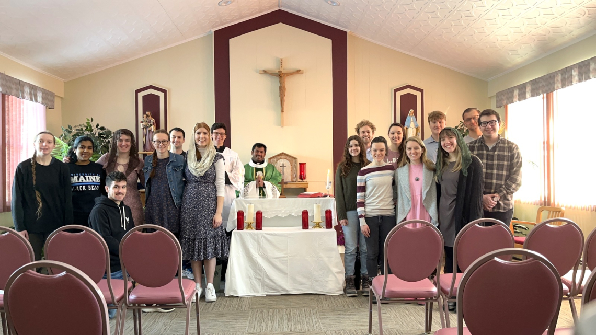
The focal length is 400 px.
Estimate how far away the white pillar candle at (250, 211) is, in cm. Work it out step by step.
Opposite edges: (251, 203), (249, 222)
Real span ≈ 15.2 cm
Span in the image = sqrt((251 - 249)^2 + (222 - 203)^2) = 19 px
Distance from the camera = focal length * real span / span in the image = 400 * 15.2 / 19 = 320.0 cm
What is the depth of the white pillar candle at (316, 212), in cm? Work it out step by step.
Opposite edges: (316, 203), (317, 222)
Real span ≈ 15.2 cm
Span in the image = sqrt((317 - 316)^2 + (222 - 203)^2) = 19 px
Distance from the camera = focal length * real span / span in the image = 400 * 15.2 / 19 = 320.0 cm
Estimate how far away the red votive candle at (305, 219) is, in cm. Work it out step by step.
Opposite edges: (305, 209), (305, 229)
Real span ≈ 16.2 cm
Span in the image = 229 - 209 = 20 px
Distance from the camera = focal length * real span / span in the image = 400 * 16.2 / 20 = 324.0 cm
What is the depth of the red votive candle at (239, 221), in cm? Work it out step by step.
Opposite edges: (240, 210), (240, 230)
Real span ≈ 16.3 cm
Span in the image = 230 - 210 = 20 px
Distance from the camera = focal length * real span / span in the image = 400 * 16.3 / 20 = 326.0 cm
